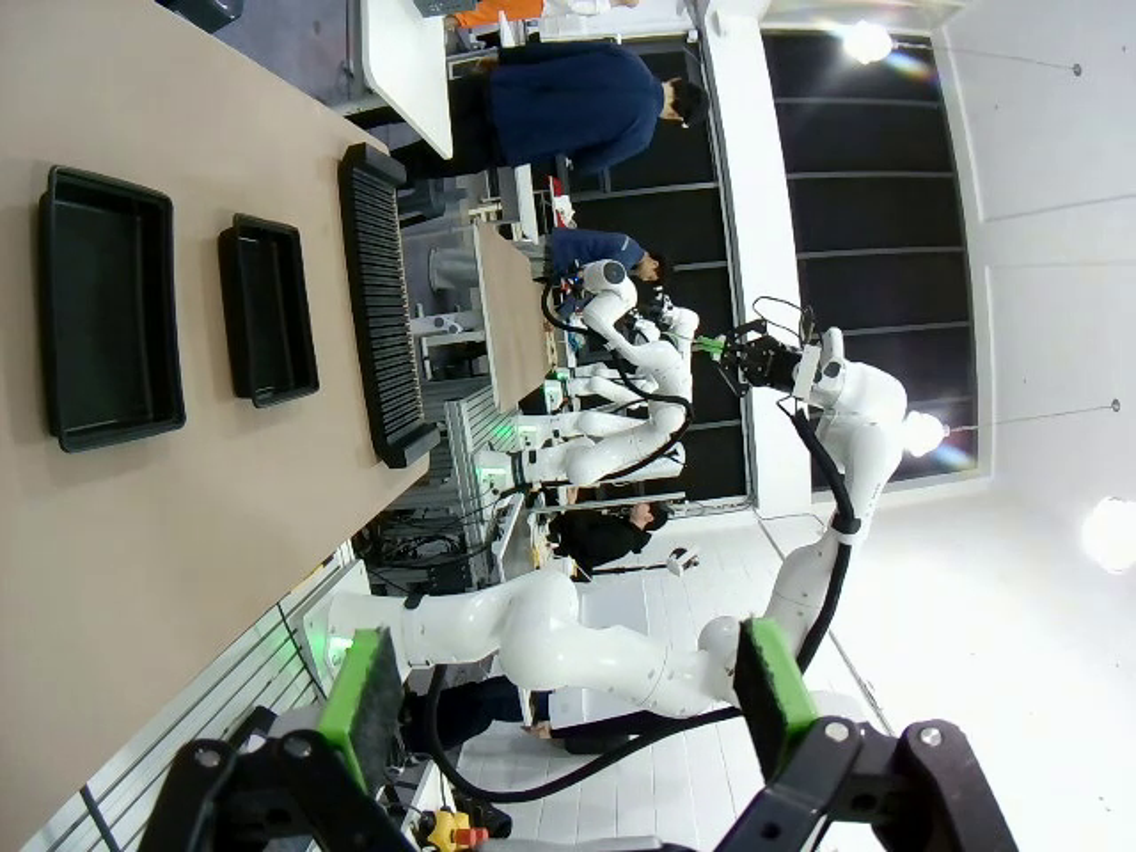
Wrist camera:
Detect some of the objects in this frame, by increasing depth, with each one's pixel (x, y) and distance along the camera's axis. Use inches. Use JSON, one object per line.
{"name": "black rectangular tray", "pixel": [110, 354], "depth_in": 15.4}
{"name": "black rectangular tray", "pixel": [270, 343], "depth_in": 25.1}
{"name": "black ridged rack", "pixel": [402, 435], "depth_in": 38.3}
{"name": "white table", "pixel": [433, 792], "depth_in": 44.8}
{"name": "white table", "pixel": [402, 50], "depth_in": 45.0}

